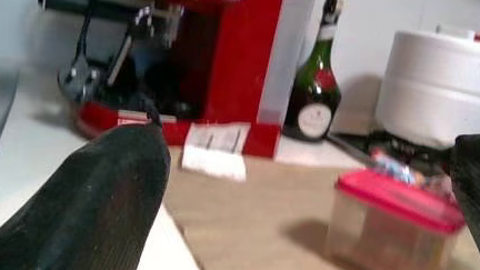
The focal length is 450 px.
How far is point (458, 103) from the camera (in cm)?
67.6
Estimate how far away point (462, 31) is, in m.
0.740
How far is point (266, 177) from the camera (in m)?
0.512
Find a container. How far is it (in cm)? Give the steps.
Position in the image: (397, 218)
Edge pixels: (333, 204), (445, 261)
Apparent size = √((445 - 333)² + (261 - 204)²) = 126 px
Real size ≈ 8.6 cm
Distance from the camera = focal length × real size / apparent size = 450 × 8.6 / 126 = 30.7 cm
